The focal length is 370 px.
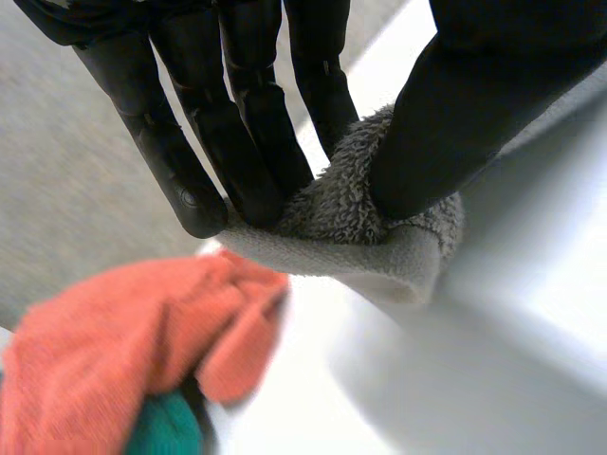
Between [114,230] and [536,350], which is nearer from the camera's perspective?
[536,350]

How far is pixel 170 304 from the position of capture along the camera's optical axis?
29.3 cm

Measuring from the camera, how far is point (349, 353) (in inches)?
9.80

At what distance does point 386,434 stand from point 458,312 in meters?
0.077

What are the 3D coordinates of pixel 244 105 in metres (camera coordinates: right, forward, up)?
(-0.023, 0.141, 0.047)

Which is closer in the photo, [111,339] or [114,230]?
[111,339]

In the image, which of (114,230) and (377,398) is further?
(114,230)

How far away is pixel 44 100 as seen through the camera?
561 mm

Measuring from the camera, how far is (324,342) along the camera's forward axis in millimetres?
272

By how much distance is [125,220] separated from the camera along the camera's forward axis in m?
0.640

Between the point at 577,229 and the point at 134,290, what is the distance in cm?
37.9

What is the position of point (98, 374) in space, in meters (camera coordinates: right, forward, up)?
(-0.144, 0.257, -0.101)

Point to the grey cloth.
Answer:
[371,227]

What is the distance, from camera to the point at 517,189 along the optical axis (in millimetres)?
236

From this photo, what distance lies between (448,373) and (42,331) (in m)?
0.336

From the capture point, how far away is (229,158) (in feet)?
0.422

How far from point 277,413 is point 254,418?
0.025 metres

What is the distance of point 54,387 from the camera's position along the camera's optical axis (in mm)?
270
